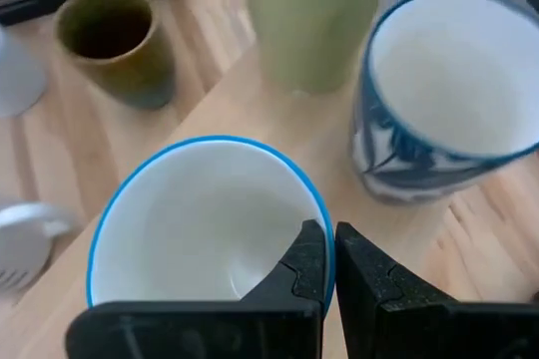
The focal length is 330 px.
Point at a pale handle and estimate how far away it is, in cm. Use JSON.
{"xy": [22, 213], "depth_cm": 28.3}
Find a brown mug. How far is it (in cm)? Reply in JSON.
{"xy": [109, 31], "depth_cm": 33.8}
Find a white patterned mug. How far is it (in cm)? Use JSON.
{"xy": [464, 101], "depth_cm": 12.1}
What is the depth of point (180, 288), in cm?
13.4
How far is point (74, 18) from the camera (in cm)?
30.9
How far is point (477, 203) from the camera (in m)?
0.381
